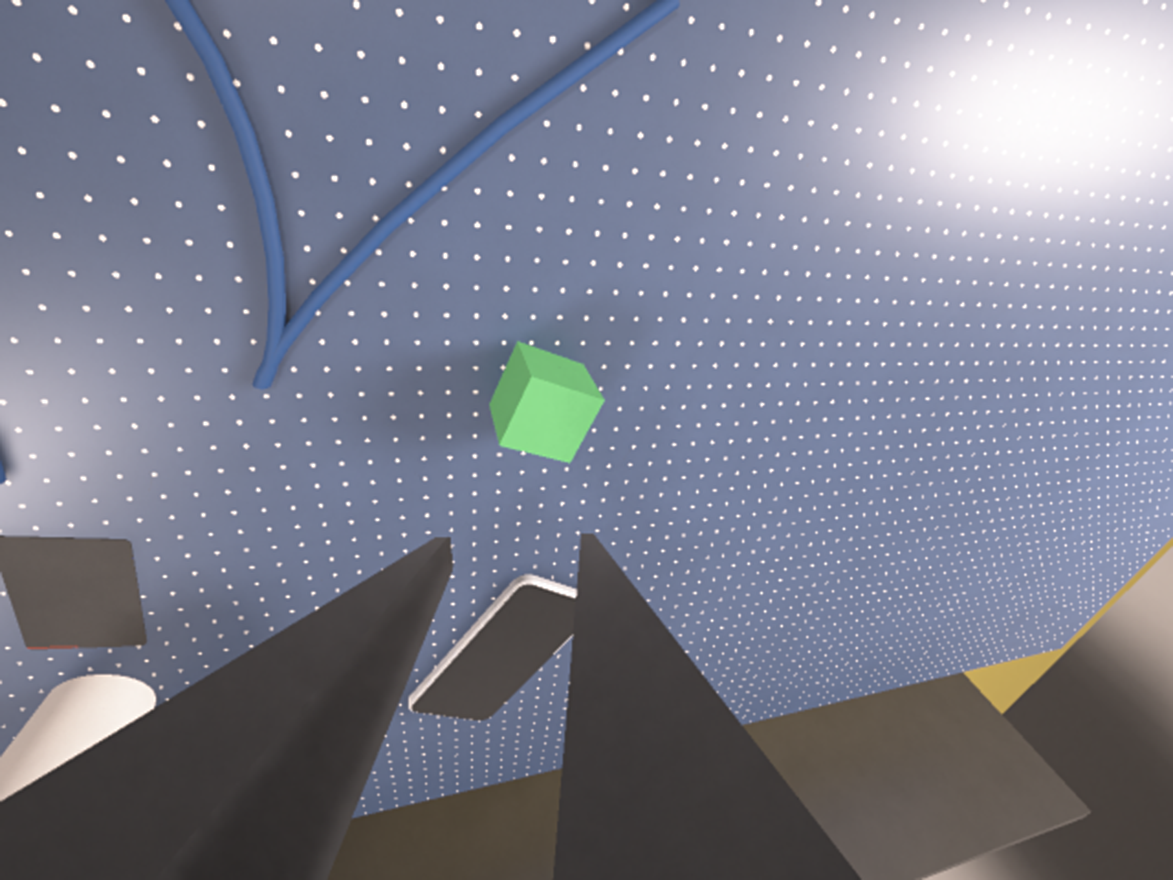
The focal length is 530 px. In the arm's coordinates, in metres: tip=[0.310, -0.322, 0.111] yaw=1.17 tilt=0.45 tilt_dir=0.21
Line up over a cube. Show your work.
Cube: pixel (543, 404)
Going straight down, the gripper lands at: (461, 307)
Gap right in the image ≈ 0.029 m
Gap up in the image ≈ -0.037 m
Image right, in the arm's axes = (cos(yaw), sin(yaw)) = (cos(1.17), sin(1.17)) = (0.390, 0.921)
Image up, in the arm's axes = (-sin(yaw), cos(yaw)) = (-0.921, 0.390)
Move = gap right × image right + gap up × image up = 0.029 × (0.390, 0.921) + (-0.037) × (-0.921, 0.390) = (0.045, 0.012) m
Target = tip + move = (0.310, -0.322) + (0.045, 0.012) = (0.355, -0.310) m
Distance to move = √(0.045² + 0.012²) = 0.047 m
Already lined up (within 0.02 m)? 0.047 ≥ 0.02, so no
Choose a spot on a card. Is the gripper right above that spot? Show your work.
Card: pixel (74, 591)
Going straight down, the gripper lands at: (461, 307)
Gap right in the image ≈ -0.225 m
Gap up in the image ≈ -0.127 m
Image right, in the arm's axes = (cos(yaw), sin(yaw)) = (cos(1.17), sin(1.17)) = (0.390, 0.921)
Image up, in the arm's axes = (-sin(yaw), cos(yaw)) = (-0.921, 0.390)
Move = gap right × image right + gap up × image up = -0.225 × (0.390, 0.921) + (-0.127) × (-0.921, 0.390) = (0.029, -0.257) m
Target = tip + move = (0.310, -0.322) + (0.029, -0.257) = (0.339, -0.579) m
Distance to move = √(0.029² + (-0.257)²) = 0.259 m
Lined up (within 0.02 m)? 0.259 ≥ 0.02, so no
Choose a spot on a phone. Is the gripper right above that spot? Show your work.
Phone: pixel (499, 651)
Going straight down, the gripper lands at: (461, 307)
Gap right in the image ≈ -0.016 m (as if seen from straight overhead; perspective puts the point's pixel right of the landing spot)
Gap up in the image ≈ -0.266 m
Image right, in the arm's axes = (cos(yaw), sin(yaw)) = (cos(1.17), sin(1.17)) = (0.390, 0.921)
Image up, in the arm's axes = (-sin(yaw), cos(yaw)) = (-0.921, 0.390)
Move = gap right × image right + gap up × image up = -0.016 × (0.390, 0.921) + (-0.266) × (-0.921, 0.390) = (0.239, -0.118) m
Target = tip + move = (0.310, -0.322) + (0.239, -0.118) = (0.549, -0.440) m
Distance to move = √(0.239² + (-0.118)²) = 0.267 m
Lined up (within 0.02 m)? 0.267 ≥ 0.02, so no
